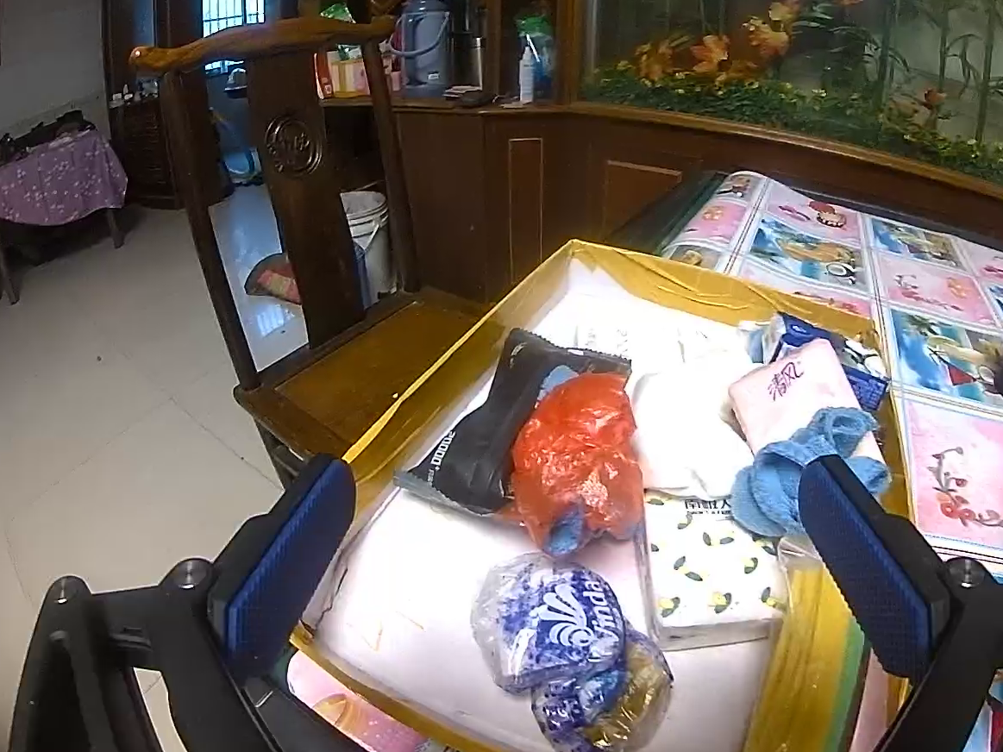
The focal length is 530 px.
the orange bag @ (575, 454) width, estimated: 1.8 in
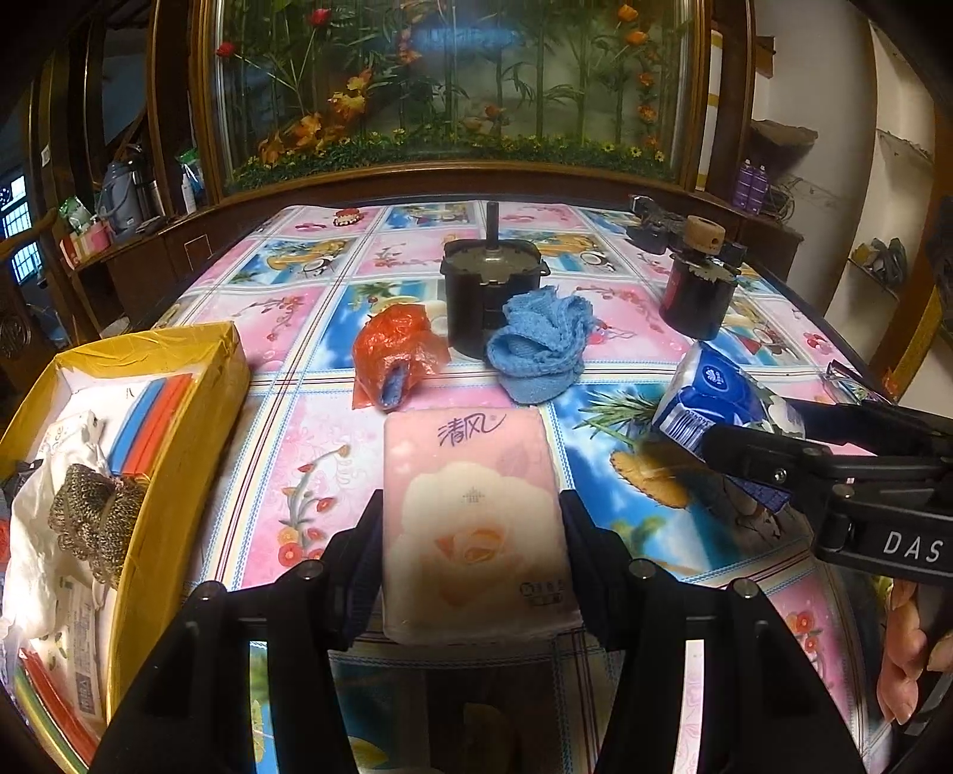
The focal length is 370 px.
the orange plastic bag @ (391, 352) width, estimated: 2.5 in
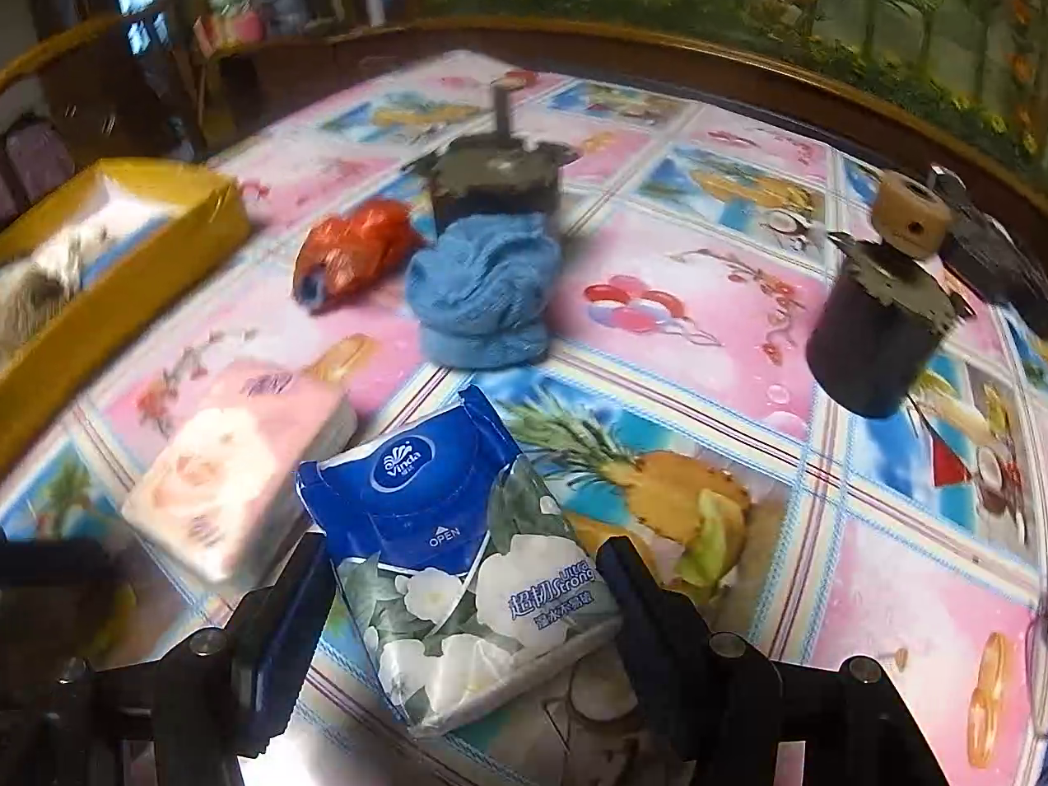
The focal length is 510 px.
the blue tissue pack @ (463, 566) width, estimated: 2.1 in
